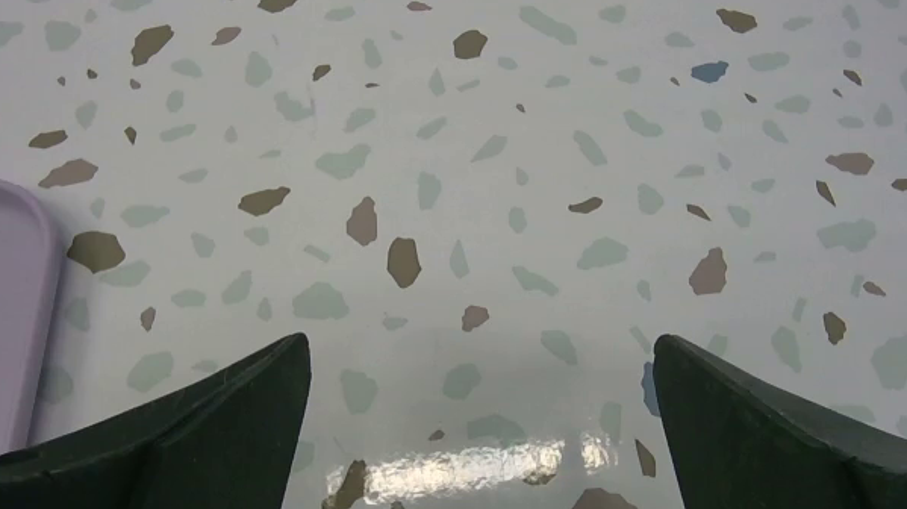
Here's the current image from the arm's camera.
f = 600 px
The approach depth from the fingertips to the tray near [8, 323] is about 0.035 metres.
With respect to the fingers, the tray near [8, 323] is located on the left.
